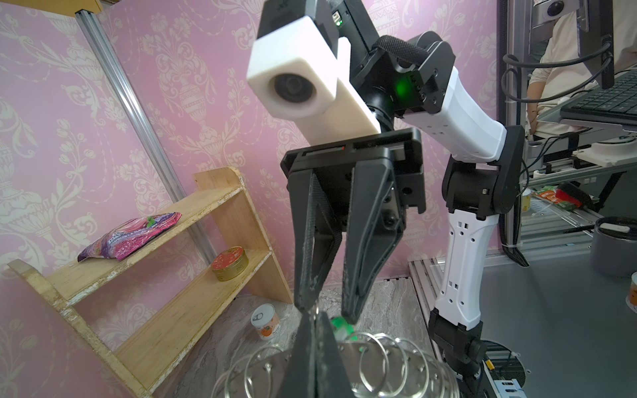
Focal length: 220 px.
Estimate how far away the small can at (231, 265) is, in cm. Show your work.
Real size: about 8.5 cm
Opposite edges: (223, 251), (237, 275)
Apparent size = sqrt((237 - 223)^2 + (275 - 251)^2) = 28 px
Distance from the camera = focal length * real size / apparent size = 220 * 8.5 / 28 = 66.8 cm
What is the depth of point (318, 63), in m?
0.094
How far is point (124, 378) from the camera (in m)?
0.382
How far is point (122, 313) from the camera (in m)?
0.584
